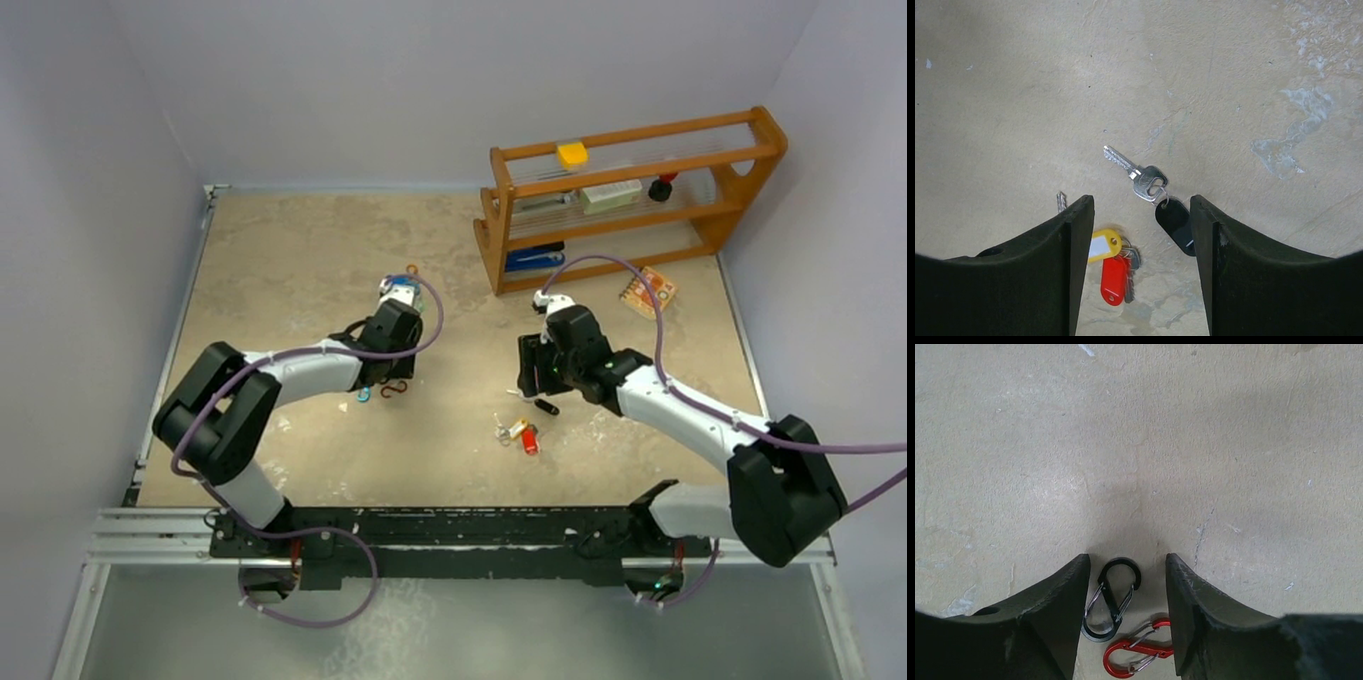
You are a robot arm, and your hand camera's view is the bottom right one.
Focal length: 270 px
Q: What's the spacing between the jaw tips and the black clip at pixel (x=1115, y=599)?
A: The fingertips are 1.0 inches from the black clip at pixel (x=1115, y=599).
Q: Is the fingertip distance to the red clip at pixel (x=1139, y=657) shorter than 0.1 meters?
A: yes
